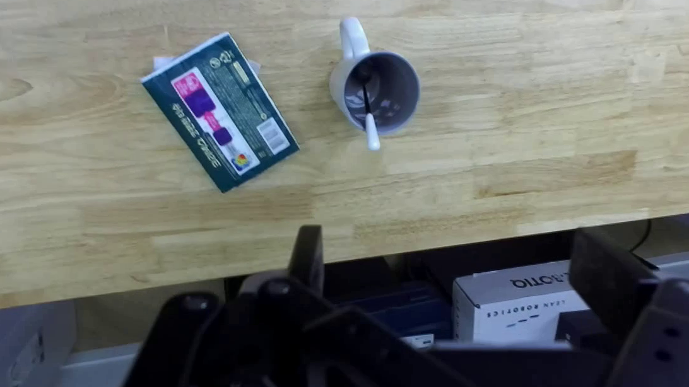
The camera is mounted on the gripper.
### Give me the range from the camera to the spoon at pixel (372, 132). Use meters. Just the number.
0.457

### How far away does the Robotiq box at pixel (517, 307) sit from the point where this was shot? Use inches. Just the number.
36.5

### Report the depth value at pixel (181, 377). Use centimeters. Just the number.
8.7

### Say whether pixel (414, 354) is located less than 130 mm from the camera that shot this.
yes

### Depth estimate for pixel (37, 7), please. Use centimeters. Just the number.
50.1

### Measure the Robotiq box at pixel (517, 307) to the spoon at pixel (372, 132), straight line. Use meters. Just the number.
0.641

